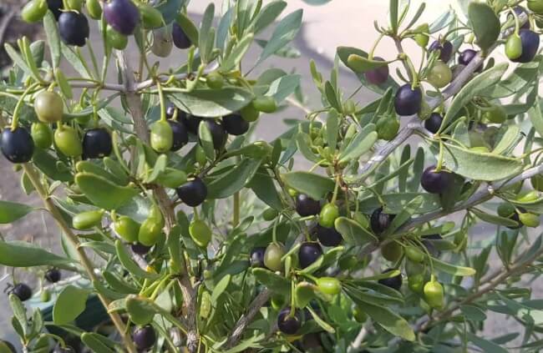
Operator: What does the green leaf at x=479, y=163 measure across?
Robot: 0.9 centimetres
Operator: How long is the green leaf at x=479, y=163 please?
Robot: 3.0 centimetres
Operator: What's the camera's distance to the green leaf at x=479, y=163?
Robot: 30.7 centimetres
